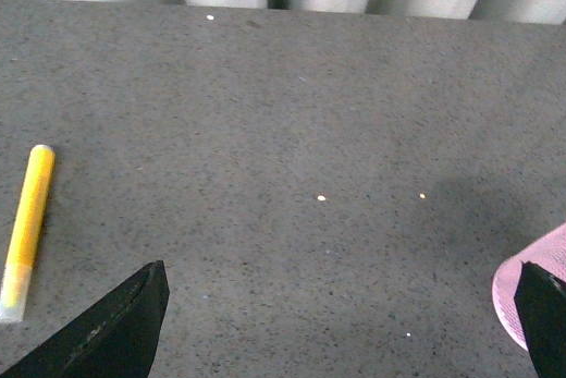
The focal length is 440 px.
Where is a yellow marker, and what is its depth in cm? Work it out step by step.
Pixel: (41, 160)
Opposite edges: (7, 321), (44, 146)
Apparent size = sqrt((44 - 7)^2 + (321 - 146)^2) = 179 px
Real size: about 13.1 cm
Depth = focal length * real size / apparent size = 440 * 13.1 / 179 = 32.2 cm
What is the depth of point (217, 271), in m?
0.30
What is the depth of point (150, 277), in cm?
9.1
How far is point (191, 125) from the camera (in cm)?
37.0
